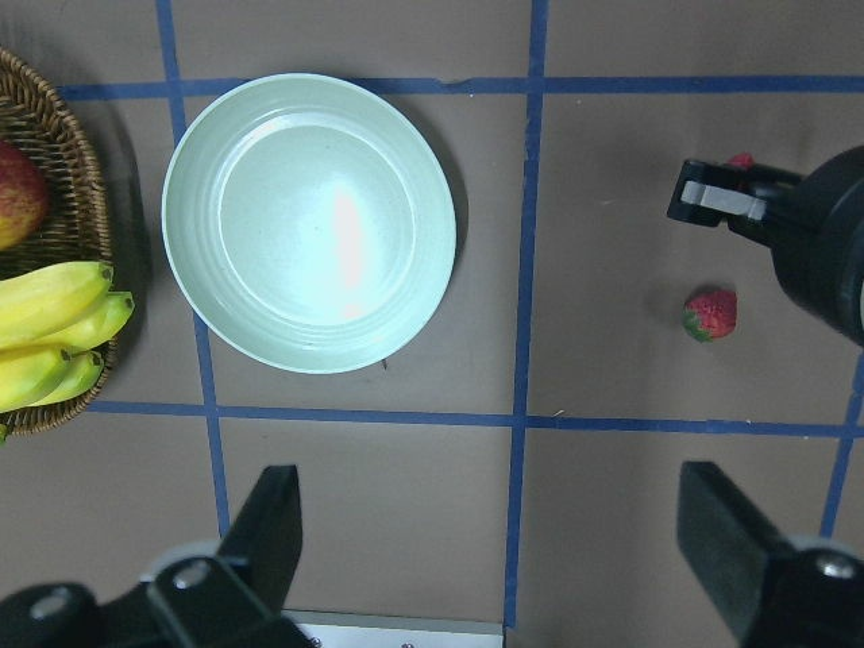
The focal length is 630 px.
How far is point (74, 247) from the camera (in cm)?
44.3
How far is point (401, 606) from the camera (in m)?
0.534
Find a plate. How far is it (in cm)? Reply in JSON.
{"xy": [311, 222], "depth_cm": 43.1}
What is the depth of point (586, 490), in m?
0.487
